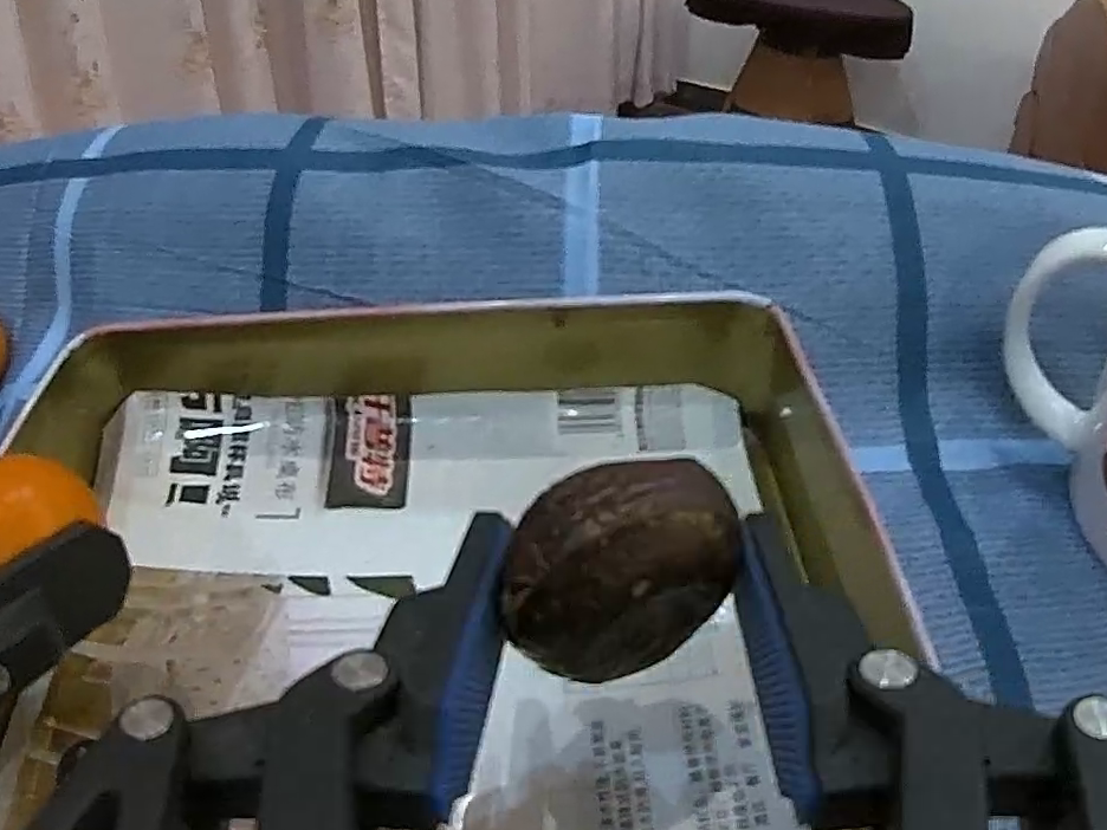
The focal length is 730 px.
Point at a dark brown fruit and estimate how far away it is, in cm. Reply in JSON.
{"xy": [622, 570], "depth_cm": 9.7}
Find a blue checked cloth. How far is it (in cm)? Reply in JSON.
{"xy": [451, 207], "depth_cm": 22.7}
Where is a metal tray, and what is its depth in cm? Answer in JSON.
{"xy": [829, 443], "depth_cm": 14.7}
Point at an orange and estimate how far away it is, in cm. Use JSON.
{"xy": [19, 511], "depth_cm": 9.3}
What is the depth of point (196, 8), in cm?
94.7
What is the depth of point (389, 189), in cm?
23.0
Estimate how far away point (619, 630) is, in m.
0.101
